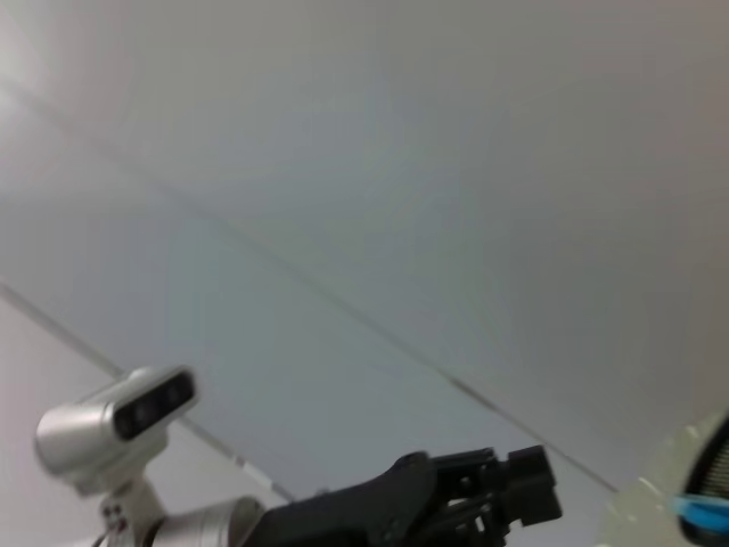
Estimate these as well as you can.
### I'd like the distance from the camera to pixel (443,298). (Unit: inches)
Close to 23.4 in.

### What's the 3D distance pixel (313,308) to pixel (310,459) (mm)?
258 mm

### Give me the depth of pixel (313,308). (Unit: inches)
It's 27.1 in away.

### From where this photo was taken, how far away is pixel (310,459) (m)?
I'd say 0.856 m.

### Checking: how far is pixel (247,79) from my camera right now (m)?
That's 0.563 m.

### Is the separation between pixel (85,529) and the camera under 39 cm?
no

